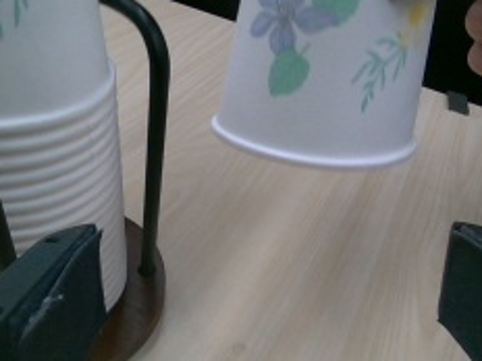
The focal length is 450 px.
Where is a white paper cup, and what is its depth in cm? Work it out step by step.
Position in the image: (318, 108)
Opposite edges: (233, 52), (420, 79)
Apparent size = sqrt((420 - 233)^2 + (79 - 52)^2) = 189 px
Physical size ≈ 5.9 cm
Distance from the camera = focal length * physical size / apparent size = 450 * 5.9 / 189 = 14.0 cm
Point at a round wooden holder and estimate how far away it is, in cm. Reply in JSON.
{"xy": [136, 314], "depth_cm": 19.8}
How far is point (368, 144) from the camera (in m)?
0.139
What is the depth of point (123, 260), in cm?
19.9
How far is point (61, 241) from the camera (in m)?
0.086
